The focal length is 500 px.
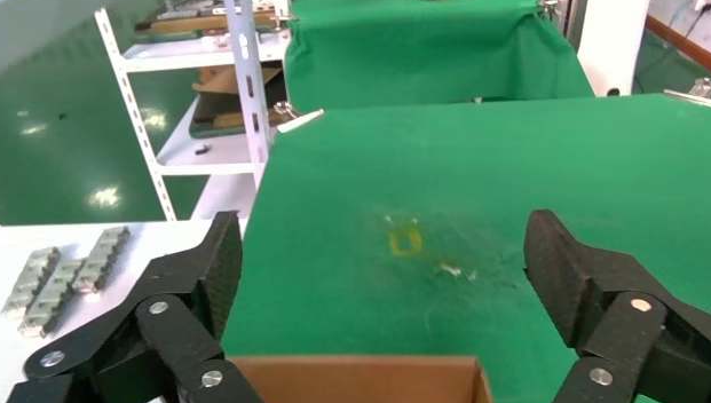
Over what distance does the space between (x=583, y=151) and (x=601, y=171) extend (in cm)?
3.4

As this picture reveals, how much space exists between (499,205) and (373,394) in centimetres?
22.5

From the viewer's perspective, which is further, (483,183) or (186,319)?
(483,183)

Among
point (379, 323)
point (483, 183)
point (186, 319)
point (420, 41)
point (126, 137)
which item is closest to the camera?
point (186, 319)

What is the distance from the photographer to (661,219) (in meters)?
0.431

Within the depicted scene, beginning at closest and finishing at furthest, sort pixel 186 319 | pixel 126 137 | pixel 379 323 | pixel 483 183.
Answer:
pixel 186 319
pixel 379 323
pixel 483 183
pixel 126 137

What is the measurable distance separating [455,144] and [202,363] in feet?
1.550

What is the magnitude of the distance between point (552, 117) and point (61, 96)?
8.396 feet

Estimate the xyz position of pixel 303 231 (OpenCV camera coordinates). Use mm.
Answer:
(-46, 27, 445)

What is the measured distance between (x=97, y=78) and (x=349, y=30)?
6.587ft

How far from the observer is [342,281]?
399 mm

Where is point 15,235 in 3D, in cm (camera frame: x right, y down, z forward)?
(-43.4, 4.3, 62.5)

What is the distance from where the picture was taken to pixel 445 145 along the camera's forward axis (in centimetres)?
53.5

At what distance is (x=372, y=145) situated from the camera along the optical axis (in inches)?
21.37

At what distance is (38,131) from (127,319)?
2.510 meters

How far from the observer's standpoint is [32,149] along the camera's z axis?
2064 millimetres

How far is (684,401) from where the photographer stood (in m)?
0.104

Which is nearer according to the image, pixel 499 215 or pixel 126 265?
pixel 499 215

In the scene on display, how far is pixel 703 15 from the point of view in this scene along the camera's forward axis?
8.299 ft

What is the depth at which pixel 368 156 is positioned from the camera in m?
0.528

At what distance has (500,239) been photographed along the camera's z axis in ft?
1.392

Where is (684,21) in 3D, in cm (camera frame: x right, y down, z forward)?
(175.5, -96.4, 266.2)

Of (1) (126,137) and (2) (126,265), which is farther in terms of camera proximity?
(1) (126,137)
